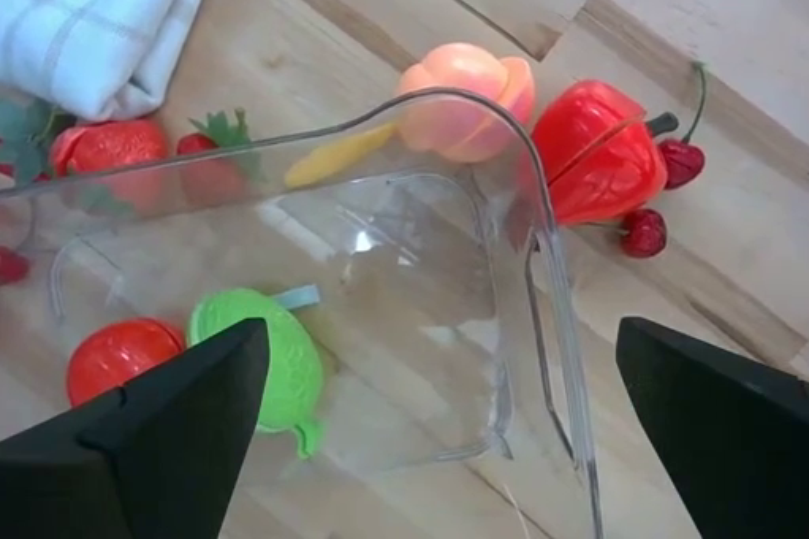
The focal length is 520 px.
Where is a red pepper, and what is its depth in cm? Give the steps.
Position in the image: (599, 156)
Endpoints: (579, 83), (617, 216)
Apparent size = √((617 - 579)² + (216 - 83)²) = 138 px
Real size ≈ 5.6 cm
Distance = focal length · real size / apparent size = 520 · 5.6 / 138 = 21.1 cm
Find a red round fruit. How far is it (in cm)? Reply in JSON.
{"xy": [132, 346], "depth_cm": 22.6}
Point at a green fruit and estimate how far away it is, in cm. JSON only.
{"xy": [293, 386], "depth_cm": 22.4}
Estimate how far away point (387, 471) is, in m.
0.27
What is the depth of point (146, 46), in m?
0.24
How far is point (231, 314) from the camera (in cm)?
22.9
